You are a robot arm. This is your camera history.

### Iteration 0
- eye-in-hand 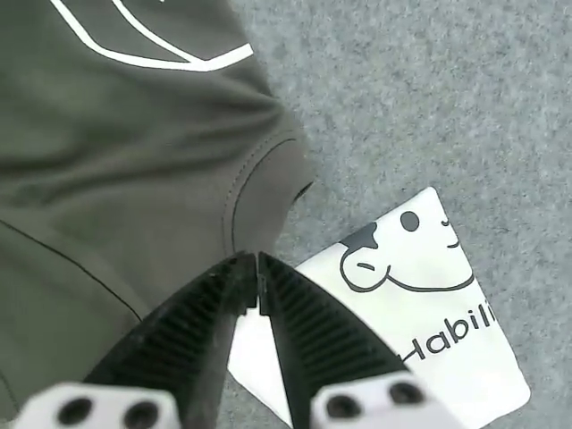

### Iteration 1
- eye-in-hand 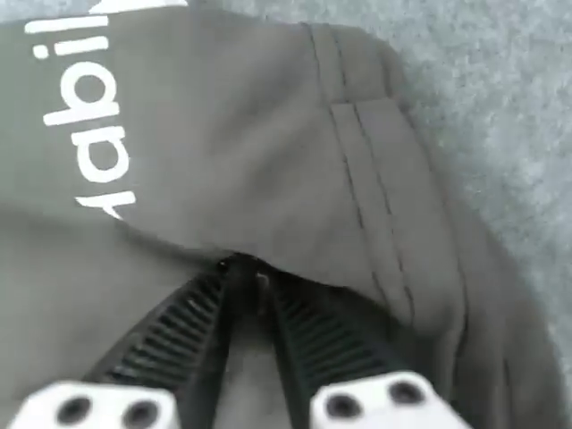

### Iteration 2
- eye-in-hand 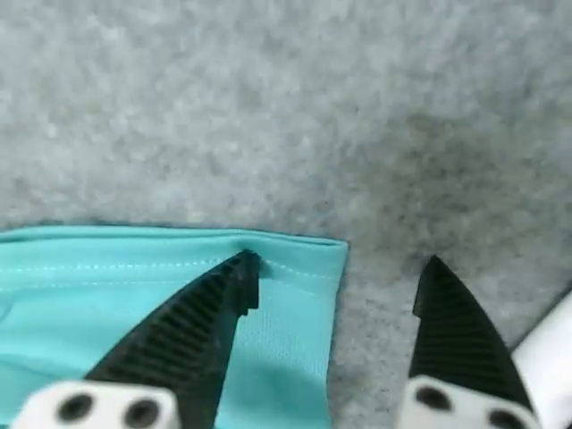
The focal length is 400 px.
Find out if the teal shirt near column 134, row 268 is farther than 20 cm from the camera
no
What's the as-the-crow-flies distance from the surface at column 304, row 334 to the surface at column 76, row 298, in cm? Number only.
7.3
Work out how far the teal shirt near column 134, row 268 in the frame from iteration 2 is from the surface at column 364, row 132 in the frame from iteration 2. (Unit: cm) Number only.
7.8
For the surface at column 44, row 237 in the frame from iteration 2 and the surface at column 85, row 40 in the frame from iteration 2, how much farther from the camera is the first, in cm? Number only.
3.0
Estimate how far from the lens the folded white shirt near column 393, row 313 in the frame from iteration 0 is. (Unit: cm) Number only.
22.9
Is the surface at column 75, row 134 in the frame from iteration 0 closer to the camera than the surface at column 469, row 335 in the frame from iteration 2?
no
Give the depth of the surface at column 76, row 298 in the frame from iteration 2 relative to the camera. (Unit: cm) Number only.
12.8
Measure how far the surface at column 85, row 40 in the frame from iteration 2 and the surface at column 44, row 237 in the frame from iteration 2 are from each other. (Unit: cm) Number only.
6.0
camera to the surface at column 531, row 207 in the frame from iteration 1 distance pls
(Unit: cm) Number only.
13.4
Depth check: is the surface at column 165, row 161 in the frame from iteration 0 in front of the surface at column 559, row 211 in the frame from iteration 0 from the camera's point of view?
yes
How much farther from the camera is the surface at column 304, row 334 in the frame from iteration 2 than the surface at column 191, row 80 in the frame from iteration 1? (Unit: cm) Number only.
2.4
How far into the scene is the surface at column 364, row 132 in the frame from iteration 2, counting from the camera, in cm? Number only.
9.7
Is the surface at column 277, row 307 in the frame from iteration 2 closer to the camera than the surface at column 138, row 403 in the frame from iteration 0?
no
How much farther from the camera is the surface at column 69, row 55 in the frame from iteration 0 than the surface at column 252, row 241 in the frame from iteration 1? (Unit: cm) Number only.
5.9
